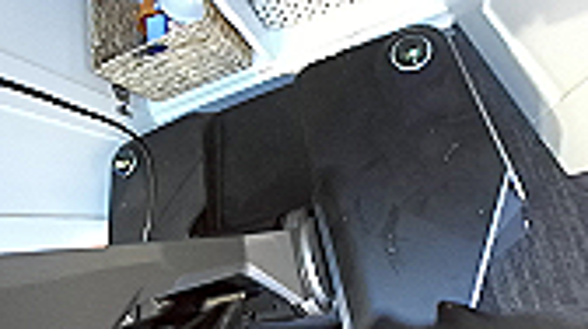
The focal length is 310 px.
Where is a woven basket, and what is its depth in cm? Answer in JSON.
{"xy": [208, 54], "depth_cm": 68.1}
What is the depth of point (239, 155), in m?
0.551
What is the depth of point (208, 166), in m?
0.540
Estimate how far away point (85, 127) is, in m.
0.667
